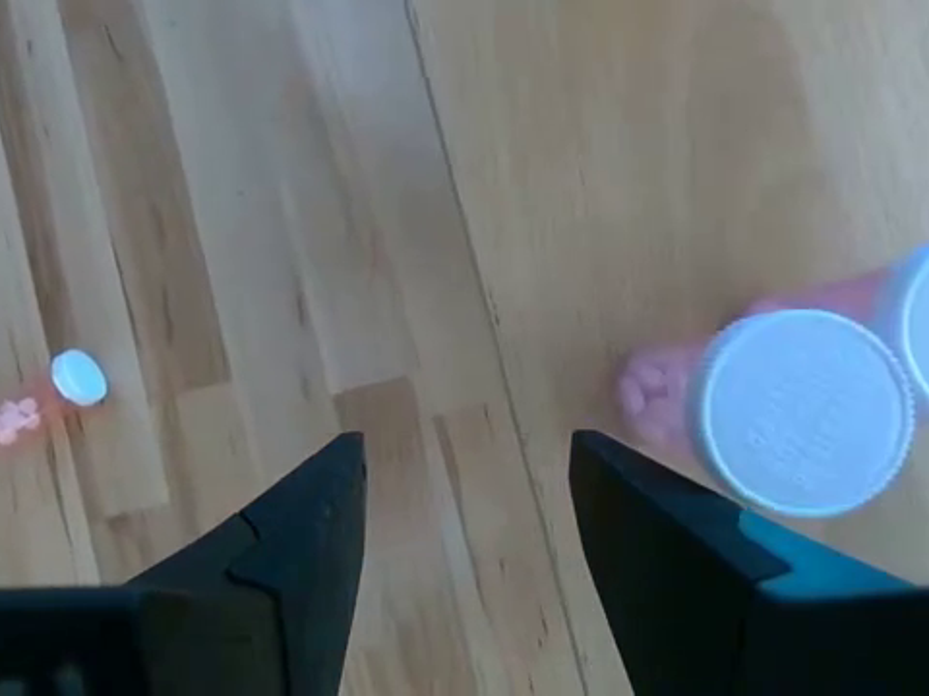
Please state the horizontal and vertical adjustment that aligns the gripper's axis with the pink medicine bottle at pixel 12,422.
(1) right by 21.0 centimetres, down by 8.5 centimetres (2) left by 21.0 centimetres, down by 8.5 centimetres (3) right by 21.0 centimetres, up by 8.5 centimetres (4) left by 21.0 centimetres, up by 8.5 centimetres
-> 2
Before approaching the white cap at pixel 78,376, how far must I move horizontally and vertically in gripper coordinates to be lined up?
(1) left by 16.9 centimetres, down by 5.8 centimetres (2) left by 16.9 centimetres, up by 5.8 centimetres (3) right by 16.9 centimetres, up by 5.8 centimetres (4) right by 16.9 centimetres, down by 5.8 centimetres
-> 1
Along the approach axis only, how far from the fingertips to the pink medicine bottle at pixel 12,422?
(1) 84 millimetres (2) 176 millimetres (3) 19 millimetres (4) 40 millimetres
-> 2
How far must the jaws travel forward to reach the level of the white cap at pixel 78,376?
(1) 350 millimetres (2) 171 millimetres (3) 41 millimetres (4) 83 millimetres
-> 2
